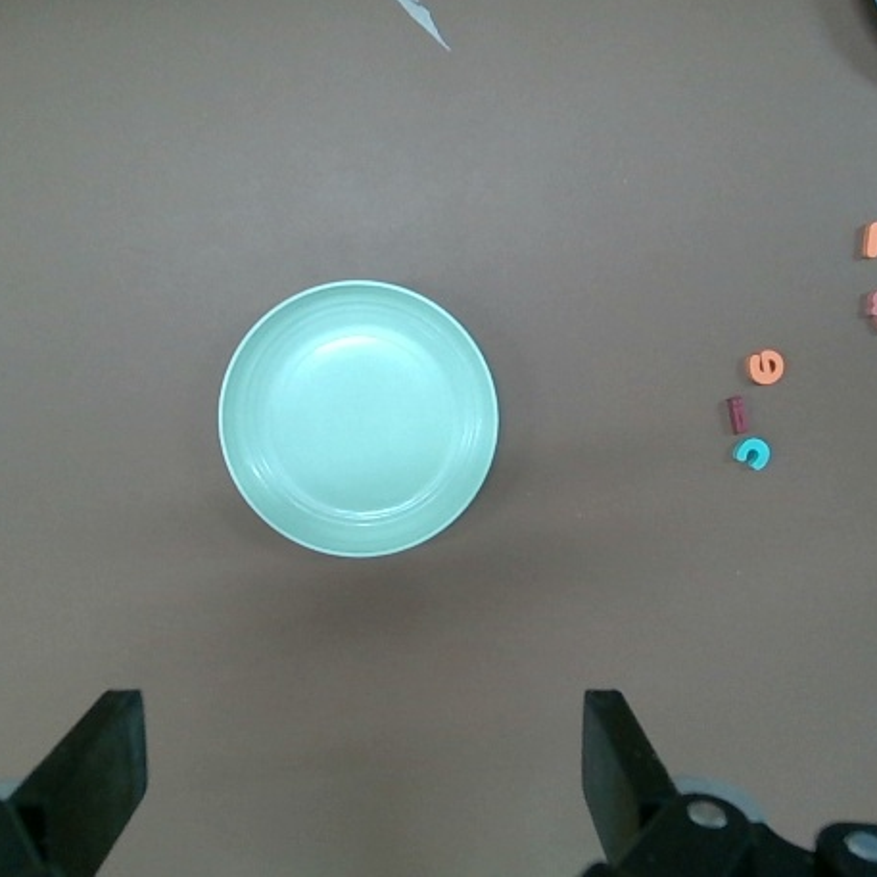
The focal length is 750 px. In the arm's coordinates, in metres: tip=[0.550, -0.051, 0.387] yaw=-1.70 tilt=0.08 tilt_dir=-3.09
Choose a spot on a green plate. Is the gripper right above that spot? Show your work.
Green plate: pixel (361, 417)
Where the gripper would land: (391, 422)
Offset right in the image ≈ -0.022 m
Offset up in the image ≈ 0.004 m
Image right, in the arm's axes = (cos(yaw), sin(yaw)) = (cos(-1.70), sin(-1.70)) = (-0.129, -0.992)
Image up, in the arm's axes = (-sin(yaw), cos(yaw)) = (0.992, -0.129)
Move = offset right × image right + offset up × image up = -0.022 × (-0.129, -0.992) + 0.004 × (0.992, -0.129) = (0.007, 0.021) m
New position = tip + move = (0.550, -0.051) + (0.007, 0.021) = (0.557, -0.030) m
Length of the move = √(0.007² + 0.021²) = 0.022 m
Lined up (within 0.02 m)? 0.022 ≥ 0.02, so no
